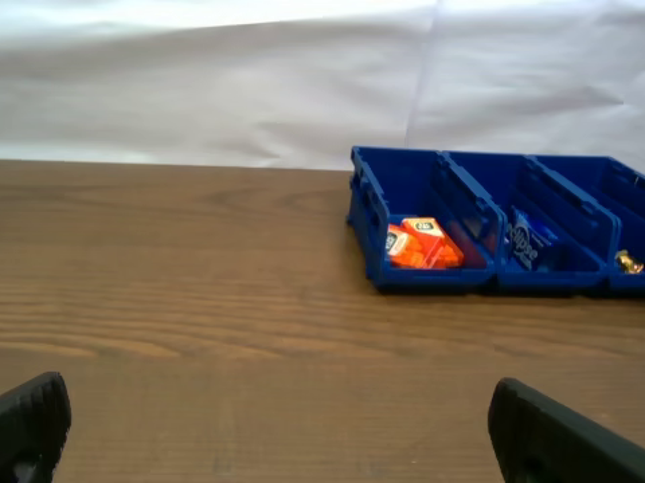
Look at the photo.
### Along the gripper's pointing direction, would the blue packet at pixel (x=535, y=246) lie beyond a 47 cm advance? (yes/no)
No

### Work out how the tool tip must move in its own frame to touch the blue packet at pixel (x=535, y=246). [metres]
Shift 0.226 m right, 0.108 m down and 0.301 m forward.

